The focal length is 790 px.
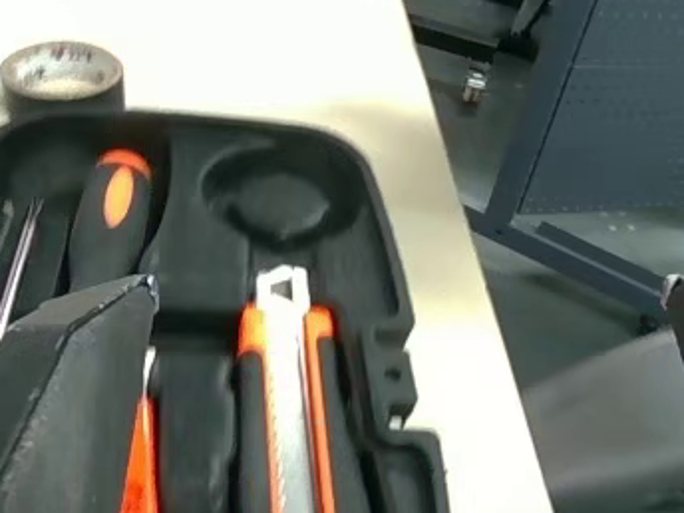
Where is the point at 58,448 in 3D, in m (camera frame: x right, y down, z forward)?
(-0.025, 0.017, 0.071)

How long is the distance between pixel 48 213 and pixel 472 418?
0.511 ft

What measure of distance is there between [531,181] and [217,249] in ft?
3.54

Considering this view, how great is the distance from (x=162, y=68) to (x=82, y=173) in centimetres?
10.2

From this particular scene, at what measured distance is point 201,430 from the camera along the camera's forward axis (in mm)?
210

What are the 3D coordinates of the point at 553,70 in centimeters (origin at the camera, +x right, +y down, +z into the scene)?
(30.7, -27.1, 113.7)

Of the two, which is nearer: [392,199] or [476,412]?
[476,412]

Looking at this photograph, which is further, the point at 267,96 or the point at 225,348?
the point at 267,96

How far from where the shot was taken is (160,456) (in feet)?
0.67

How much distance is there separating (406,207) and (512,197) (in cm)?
101.7

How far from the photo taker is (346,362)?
0.24m

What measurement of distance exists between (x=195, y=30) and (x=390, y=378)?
0.796 ft

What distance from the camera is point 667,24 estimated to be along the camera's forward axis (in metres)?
1.11

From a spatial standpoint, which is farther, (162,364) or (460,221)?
(460,221)

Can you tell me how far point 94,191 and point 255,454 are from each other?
0.11 meters

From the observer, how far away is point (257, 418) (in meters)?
0.21

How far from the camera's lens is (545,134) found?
3.969ft

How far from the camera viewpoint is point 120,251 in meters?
0.25

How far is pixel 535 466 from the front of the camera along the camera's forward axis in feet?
0.79

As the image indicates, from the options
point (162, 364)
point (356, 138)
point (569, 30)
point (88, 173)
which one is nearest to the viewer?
point (162, 364)

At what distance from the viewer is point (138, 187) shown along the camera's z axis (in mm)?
273

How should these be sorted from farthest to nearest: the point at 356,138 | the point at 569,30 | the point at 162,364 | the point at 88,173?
the point at 569,30, the point at 356,138, the point at 88,173, the point at 162,364

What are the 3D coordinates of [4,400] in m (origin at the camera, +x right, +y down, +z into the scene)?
(-0.029, 0.012, 0.068)
